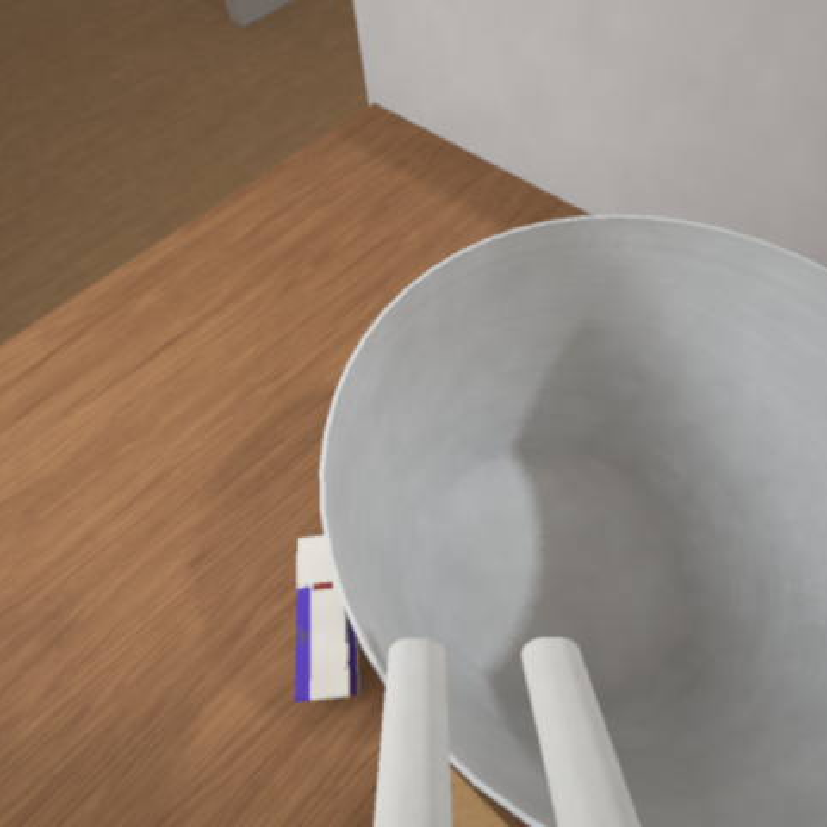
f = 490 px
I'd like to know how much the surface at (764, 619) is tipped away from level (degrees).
78
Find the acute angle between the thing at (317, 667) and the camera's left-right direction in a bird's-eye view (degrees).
85
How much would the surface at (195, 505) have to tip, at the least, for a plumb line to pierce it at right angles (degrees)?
0
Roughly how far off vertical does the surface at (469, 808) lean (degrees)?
90
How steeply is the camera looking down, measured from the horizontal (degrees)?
62
